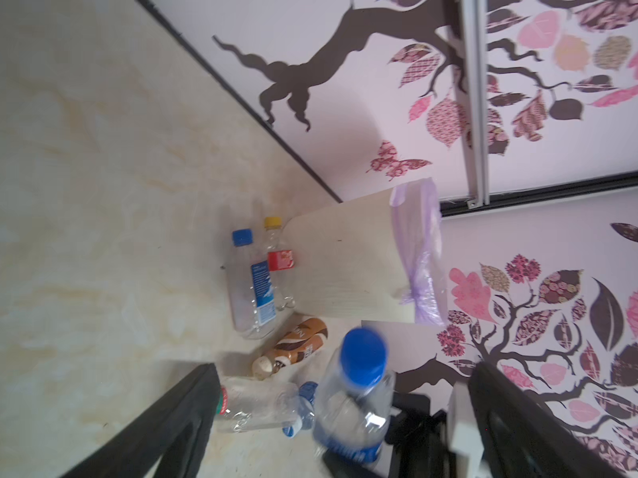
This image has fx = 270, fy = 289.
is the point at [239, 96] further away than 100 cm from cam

No.

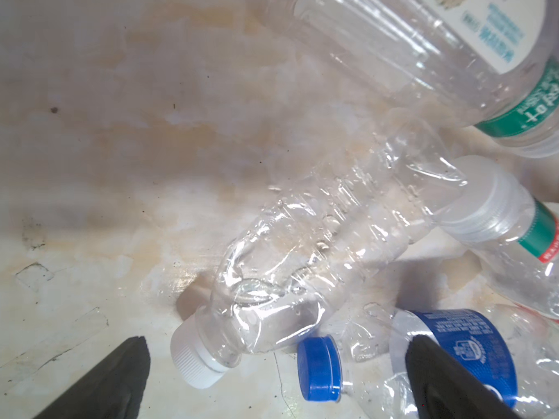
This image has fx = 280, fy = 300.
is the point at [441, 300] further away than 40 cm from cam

No.

